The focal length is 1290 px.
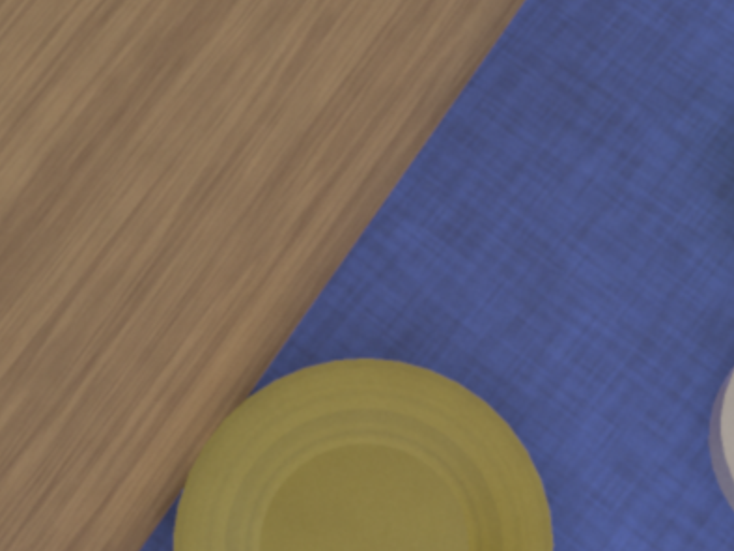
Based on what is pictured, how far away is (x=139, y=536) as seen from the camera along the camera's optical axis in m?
0.584

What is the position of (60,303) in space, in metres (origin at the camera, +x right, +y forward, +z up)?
(-0.088, 0.370, -0.008)

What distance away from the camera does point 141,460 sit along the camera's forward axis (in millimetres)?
522

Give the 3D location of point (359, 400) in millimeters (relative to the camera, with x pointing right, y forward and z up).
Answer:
(-4, 606, -59)

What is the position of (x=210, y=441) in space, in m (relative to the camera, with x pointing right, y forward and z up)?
(-0.073, 0.593, -0.077)

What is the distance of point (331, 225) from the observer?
1.928ft

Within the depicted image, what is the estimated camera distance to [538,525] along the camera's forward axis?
22.75 inches

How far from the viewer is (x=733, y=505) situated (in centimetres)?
59.4

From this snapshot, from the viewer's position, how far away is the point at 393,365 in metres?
0.604

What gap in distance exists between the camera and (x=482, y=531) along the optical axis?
1.934ft

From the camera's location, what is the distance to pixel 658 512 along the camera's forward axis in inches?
23.53

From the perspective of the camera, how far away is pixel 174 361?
492 millimetres
